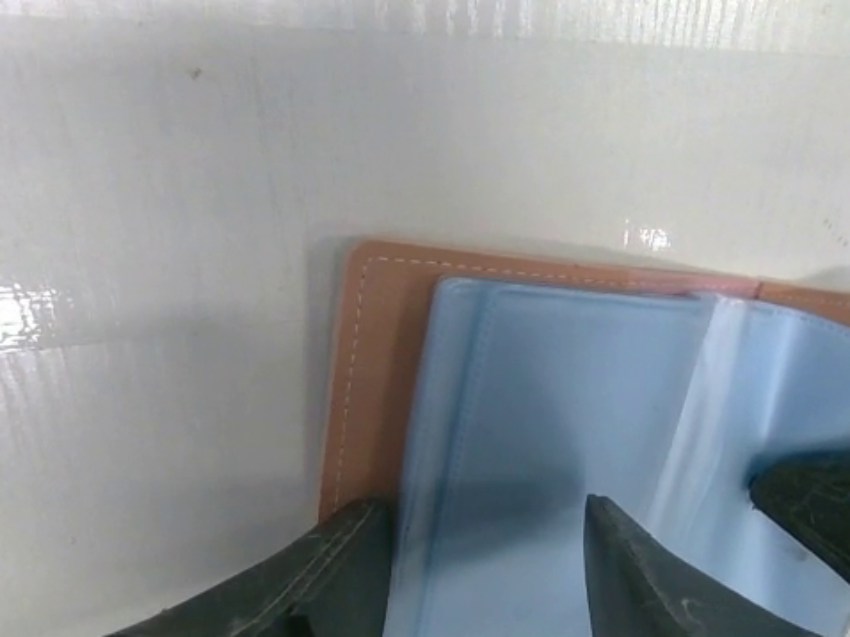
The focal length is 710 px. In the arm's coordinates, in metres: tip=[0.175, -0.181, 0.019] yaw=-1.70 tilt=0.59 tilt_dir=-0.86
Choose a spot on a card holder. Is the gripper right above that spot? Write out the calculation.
Card holder: pixel (559, 394)
Going straight down, the gripper lands at: (461, 479)
Error right in the picture ≈ 0.022 m
Error up in the picture ≈ 0.017 m
Picture right, in the arm's axes = (cos(yaw), sin(yaw)) = (cos(-1.70), sin(-1.70)) = (-0.129, -0.992)
Picture up, in the arm's axes = (-sin(yaw), cos(yaw)) = (0.992, -0.129)
Move = error right × picture right + error up × picture up = 0.022 × (-0.129, -0.992) + 0.017 × (0.992, -0.129) = (0.014, -0.024) m
New position = tip + move = (0.175, -0.181) + (0.014, -0.024) = (0.189, -0.205) m
Length of the move = √(0.014² + (-0.024)²) = 0.028 m
Lined up (within 0.02 m)? 0.028 ≥ 0.02, so no
